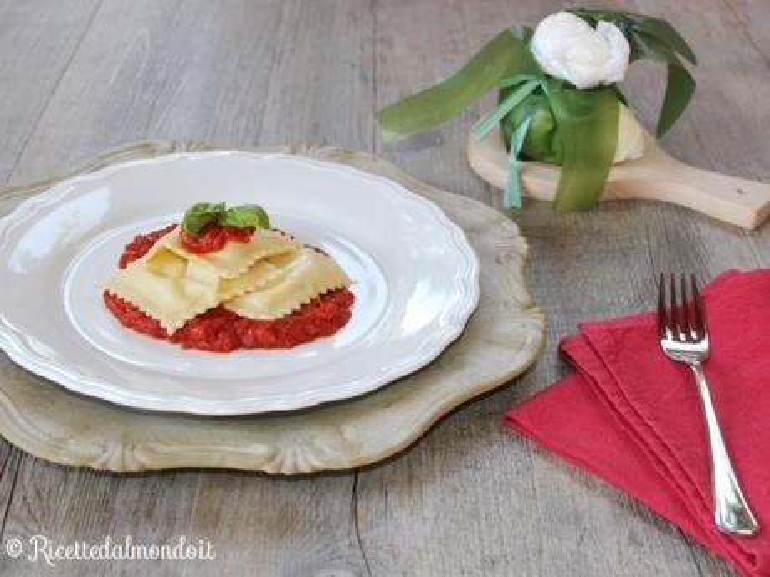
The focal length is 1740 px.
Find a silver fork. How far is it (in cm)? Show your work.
Location: (692, 353)
Edges: (662, 273), (739, 534)
Span in the image = √((739 - 662)² + (534 - 273)²) = 272 px
Real span ≈ 16.1 cm
Depth = focal length × real span / span in the image = 1740 × 16.1 / 272 = 103.0 cm
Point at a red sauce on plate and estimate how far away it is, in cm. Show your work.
Location: (228, 321)
Edges: (104, 298), (338, 328)
Span in the image = √((338 - 104)² + (328 - 298)²) = 236 px
Real span ≈ 14.1 cm
Depth = focal length × real span / span in the image = 1740 × 14.1 / 236 = 104.0 cm
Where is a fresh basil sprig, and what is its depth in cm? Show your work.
Location: (223, 216)
Edges: (183, 218), (268, 216)
Span in the image = √((268 - 183)² + (218 - 216)²) = 85 px
Real span ≈ 5.2 cm
Depth = focal length × real span / span in the image = 1740 × 5.2 / 85 = 106.4 cm
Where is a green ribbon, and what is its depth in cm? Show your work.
Location: (549, 106)
Edges: (382, 129), (693, 86)
Span in the image = √((693 - 382)² + (129 - 86)²) = 314 px
Real span ≈ 22.8 cm
Depth = focal length × real span / span in the image = 1740 × 22.8 / 314 = 126.3 cm
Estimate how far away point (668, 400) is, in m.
0.991
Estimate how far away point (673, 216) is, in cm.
125.2
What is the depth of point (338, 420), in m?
0.973
